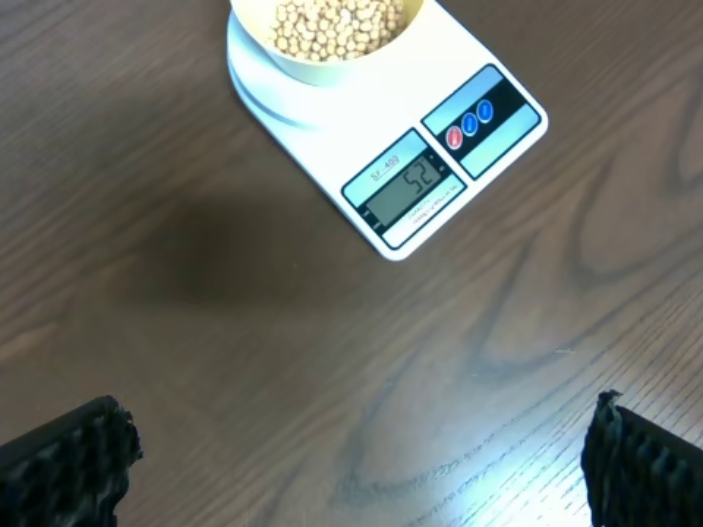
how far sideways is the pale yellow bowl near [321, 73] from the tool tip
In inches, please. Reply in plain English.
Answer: In the left-right direction, the pale yellow bowl near [321, 73] is displaced from the claw by 0.9 in to the left.
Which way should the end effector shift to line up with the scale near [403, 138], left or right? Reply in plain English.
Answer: Relative to the gripper, the scale near [403, 138] is on the right.
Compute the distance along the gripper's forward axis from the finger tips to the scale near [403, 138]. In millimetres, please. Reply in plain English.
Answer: The approach depth from the fingertips to the scale near [403, 138] is about 256 mm.
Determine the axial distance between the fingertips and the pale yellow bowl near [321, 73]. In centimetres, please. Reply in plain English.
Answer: The approach depth from the fingertips to the pale yellow bowl near [321, 73] is about 23.0 cm.
